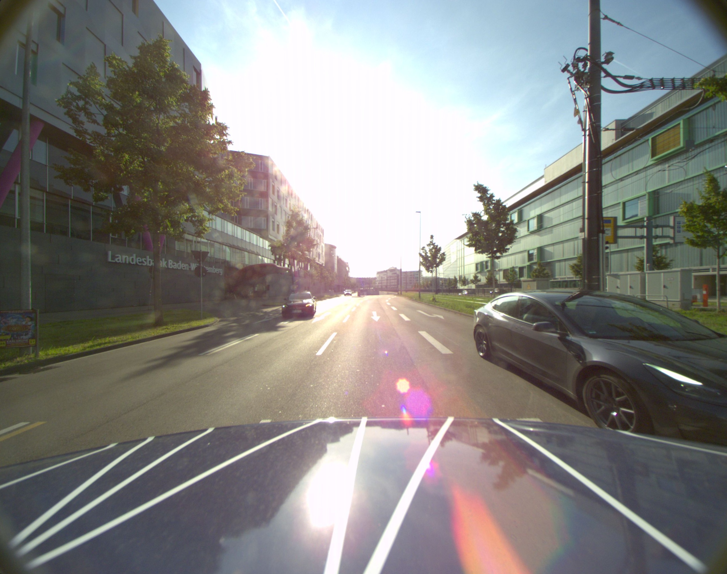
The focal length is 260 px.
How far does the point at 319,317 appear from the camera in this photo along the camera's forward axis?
1496 cm

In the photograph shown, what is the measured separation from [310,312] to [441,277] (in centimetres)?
4418

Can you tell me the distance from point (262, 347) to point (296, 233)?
2240 centimetres

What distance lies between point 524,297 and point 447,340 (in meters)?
4.51

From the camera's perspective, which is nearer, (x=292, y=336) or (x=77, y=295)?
(x=292, y=336)

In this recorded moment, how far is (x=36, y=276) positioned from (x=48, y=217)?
15.1 ft

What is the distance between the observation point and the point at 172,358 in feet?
21.7

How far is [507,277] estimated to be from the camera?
194 feet

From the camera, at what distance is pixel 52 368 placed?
584 centimetres

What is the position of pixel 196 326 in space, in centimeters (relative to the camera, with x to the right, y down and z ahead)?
(-771, 167, 1169)

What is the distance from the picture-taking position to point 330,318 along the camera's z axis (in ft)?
47.0

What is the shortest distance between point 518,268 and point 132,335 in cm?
7439

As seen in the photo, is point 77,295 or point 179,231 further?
point 77,295

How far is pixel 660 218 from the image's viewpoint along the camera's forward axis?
3323cm

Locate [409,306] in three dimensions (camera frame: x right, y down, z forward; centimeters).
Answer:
(380, 138, 2161)

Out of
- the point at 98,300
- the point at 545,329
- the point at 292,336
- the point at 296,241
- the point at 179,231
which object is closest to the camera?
the point at 545,329

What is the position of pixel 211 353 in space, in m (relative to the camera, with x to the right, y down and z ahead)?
(-4.29, 1.76, 7.11)

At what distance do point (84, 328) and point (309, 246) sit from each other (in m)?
20.7

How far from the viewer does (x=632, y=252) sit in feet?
121

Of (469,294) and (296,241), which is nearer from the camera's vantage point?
(296,241)

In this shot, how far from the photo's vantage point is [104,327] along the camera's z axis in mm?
11354

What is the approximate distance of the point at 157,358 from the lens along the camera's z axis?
6.66 m

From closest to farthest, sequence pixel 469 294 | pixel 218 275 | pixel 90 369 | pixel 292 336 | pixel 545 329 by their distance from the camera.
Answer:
pixel 545 329
pixel 90 369
pixel 292 336
pixel 218 275
pixel 469 294
